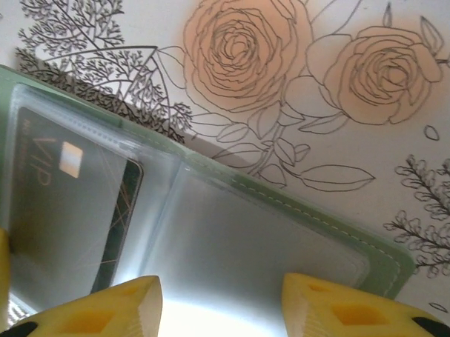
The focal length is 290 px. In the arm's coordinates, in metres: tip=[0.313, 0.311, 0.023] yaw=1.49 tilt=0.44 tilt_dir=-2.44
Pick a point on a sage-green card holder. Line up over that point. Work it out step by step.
Sage-green card holder: pixel (221, 235)
Going straight down, the gripper lands at: (229, 277)
Offset right in the image ≈ -0.002 m
Offset up in the image ≈ 0.016 m
Image right, in the arm's axes = (cos(yaw), sin(yaw)) = (cos(1.49), sin(1.49)) = (0.081, 0.997)
Image up, in the arm's axes = (-sin(yaw), cos(yaw)) = (-0.997, 0.081)
Move = offset right × image right + offset up × image up = -0.002 × (0.081, 0.997) + 0.016 × (-0.997, 0.081) = (-0.016, -0.001) m
Target = tip + move = (0.313, 0.311) + (-0.016, -0.001) = (0.297, 0.310) m
Distance to move = √((-0.016)² + (-0.001)²) = 0.016 m
Lined up before the move (within 0.02 m)? 0.016 < 0.02, so yes
